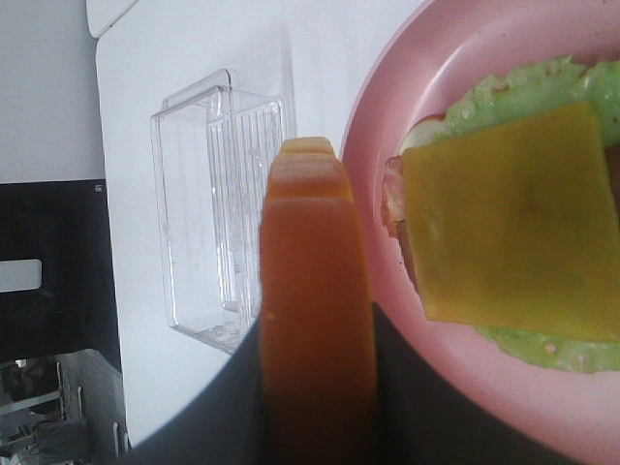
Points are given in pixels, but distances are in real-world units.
Measured point to point, the spot at (591, 139) and the spot at (143, 396) are 617 mm apart.
The spot at (451, 405) appears at a camera distance of 74 mm.
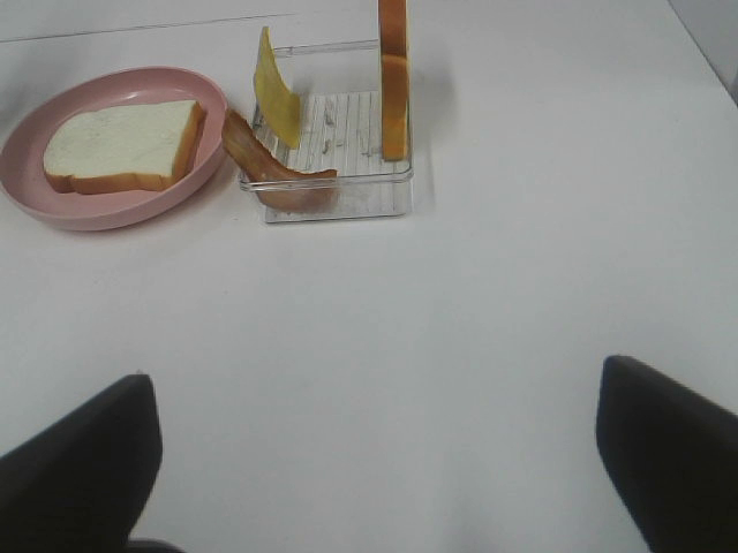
Measured point to point, the spot at (85, 358) and the spot at (584, 288) are 352 mm apart.
The spot at (14, 252) appears at a camera distance of 481 mm.
